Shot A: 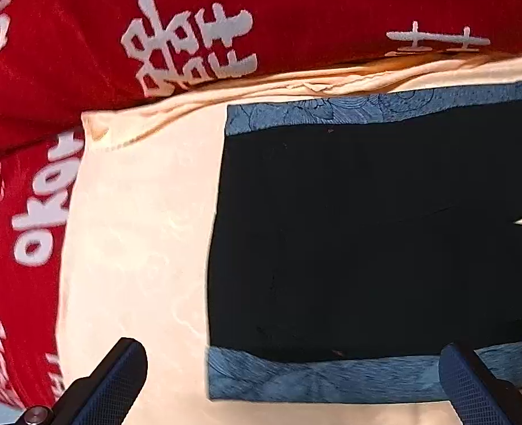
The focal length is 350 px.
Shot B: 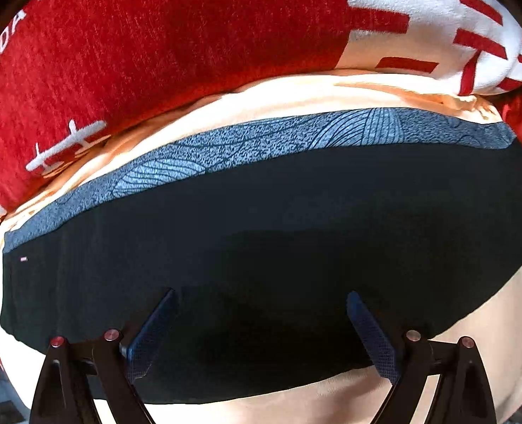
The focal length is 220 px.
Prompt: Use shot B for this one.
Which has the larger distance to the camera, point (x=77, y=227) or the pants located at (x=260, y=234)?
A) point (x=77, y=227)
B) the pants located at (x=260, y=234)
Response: A) point (x=77, y=227)

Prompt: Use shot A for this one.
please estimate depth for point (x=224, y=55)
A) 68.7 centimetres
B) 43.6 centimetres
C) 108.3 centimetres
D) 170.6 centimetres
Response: B) 43.6 centimetres

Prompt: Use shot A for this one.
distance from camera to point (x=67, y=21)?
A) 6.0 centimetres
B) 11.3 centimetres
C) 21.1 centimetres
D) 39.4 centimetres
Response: D) 39.4 centimetres

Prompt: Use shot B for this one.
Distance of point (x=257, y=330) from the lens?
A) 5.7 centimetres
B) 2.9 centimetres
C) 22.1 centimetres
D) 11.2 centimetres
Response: D) 11.2 centimetres

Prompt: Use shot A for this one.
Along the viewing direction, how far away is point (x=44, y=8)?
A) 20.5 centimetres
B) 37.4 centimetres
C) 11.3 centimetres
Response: B) 37.4 centimetres

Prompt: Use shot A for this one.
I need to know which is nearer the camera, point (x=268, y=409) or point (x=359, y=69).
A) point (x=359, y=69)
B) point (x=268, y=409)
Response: B) point (x=268, y=409)

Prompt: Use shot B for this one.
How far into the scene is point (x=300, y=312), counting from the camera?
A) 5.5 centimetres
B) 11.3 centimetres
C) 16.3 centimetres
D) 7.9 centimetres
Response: B) 11.3 centimetres

